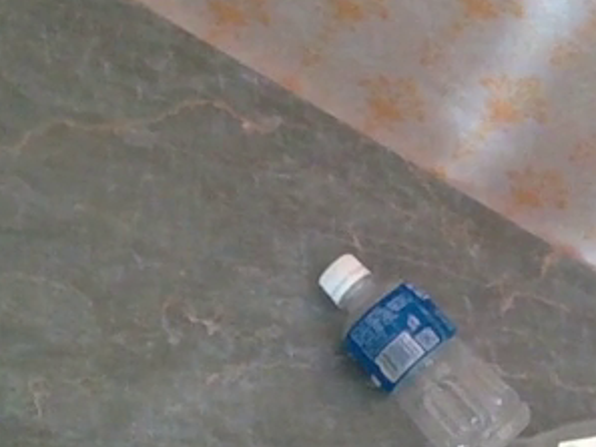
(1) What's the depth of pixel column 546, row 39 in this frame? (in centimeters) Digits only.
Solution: 53.7
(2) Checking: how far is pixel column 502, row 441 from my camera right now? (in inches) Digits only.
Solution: 18.4
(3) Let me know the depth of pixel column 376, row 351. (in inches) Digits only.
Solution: 19.3
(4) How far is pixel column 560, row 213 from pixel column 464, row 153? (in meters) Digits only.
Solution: 0.103
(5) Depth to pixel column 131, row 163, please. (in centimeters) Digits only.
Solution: 53.2
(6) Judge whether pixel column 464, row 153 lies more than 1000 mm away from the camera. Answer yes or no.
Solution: no
